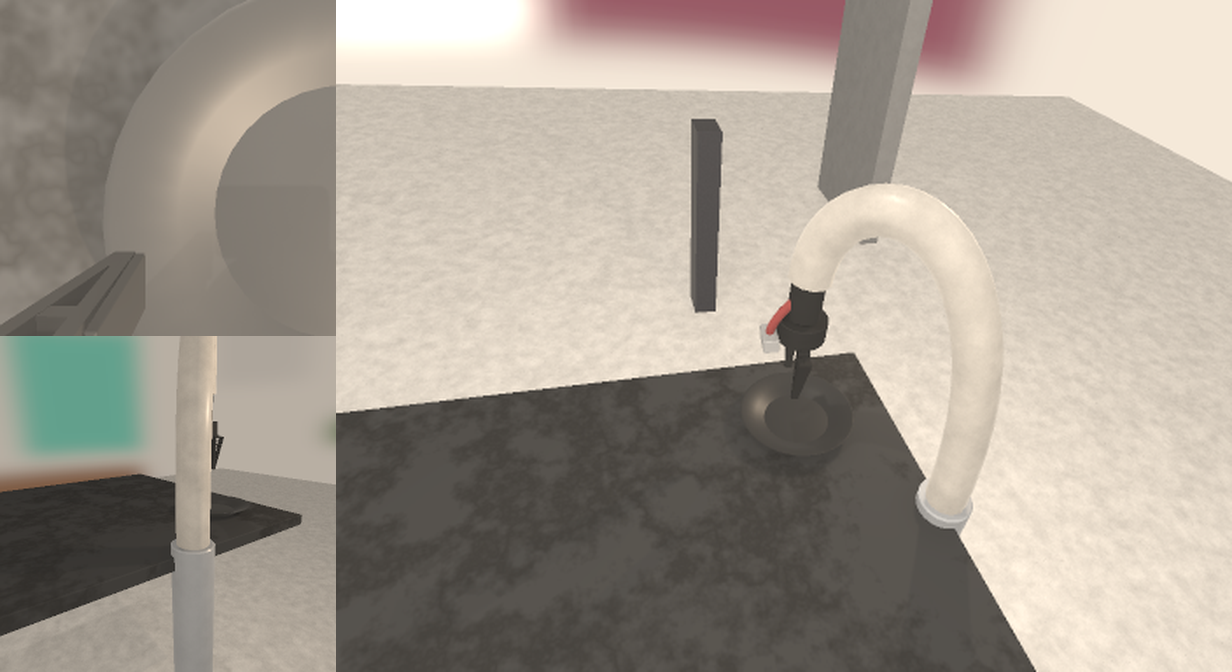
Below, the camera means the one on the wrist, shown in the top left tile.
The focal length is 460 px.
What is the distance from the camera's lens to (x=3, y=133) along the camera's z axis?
235mm

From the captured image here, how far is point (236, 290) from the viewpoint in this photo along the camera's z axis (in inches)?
8.82

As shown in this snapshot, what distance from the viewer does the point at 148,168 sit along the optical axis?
206mm

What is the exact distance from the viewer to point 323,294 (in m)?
0.216

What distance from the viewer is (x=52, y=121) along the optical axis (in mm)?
228

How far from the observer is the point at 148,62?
0.212 m
